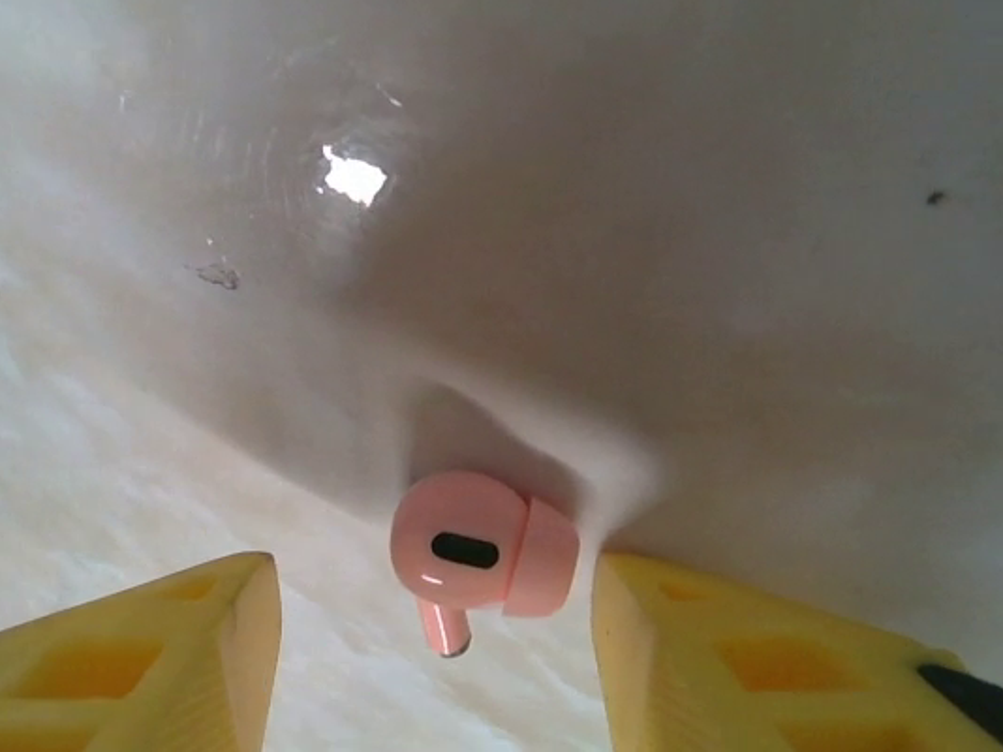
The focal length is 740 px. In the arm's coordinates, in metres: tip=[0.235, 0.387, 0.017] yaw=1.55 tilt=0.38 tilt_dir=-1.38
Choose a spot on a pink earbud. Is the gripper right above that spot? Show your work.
Pink earbud: pixel (472, 546)
Going straight down, the gripper lands at: (437, 588)
Gap right in the image ≈ 0.006 m
Gap up in the image ≈ 0.014 m
Image right, in the arm's axes = (cos(yaw), sin(yaw)) = (cos(1.55), sin(1.55)) = (0.021, 1.000)
Image up, in the arm's axes = (-sin(yaw), cos(yaw)) = (-1.000, 0.021)
Move = gap right × image right + gap up × image up = 0.006 × (0.021, 1.000) + 0.014 × (-1.000, 0.021) = (-0.014, 0.006) m
Goal = tip + move = (0.235, 0.387) + (-0.014, 0.006) = (0.221, 0.393) m
Distance to move = √((-0.014)² + 0.006²) = 0.015 m
Lined up (within 0.02 m)? 0.015 < 0.02, so yes
